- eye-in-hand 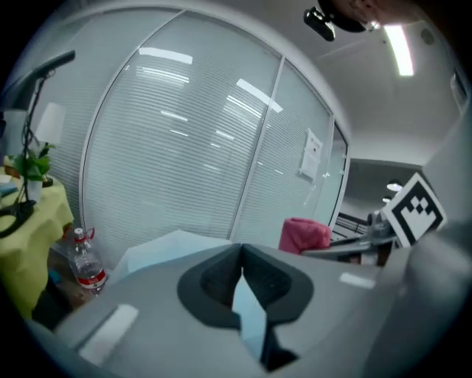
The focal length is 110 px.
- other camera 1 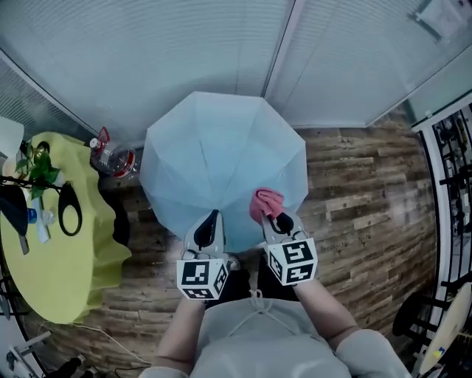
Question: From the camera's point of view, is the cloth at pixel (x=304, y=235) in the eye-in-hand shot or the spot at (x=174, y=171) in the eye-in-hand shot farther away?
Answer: spot at (x=174, y=171) in the eye-in-hand shot

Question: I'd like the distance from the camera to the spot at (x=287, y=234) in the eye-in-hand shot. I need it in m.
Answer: 0.158

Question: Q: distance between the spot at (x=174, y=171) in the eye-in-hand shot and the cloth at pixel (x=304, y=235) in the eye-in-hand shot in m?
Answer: 0.723

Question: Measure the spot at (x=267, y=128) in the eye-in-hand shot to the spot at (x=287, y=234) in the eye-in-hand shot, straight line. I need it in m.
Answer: 0.932

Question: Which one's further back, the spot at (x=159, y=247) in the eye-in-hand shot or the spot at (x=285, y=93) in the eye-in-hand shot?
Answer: spot at (x=285, y=93) in the eye-in-hand shot

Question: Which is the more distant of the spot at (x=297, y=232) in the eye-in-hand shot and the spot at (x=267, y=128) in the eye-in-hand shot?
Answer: spot at (x=267, y=128) in the eye-in-hand shot

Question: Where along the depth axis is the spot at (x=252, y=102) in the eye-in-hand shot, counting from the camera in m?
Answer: 0.761

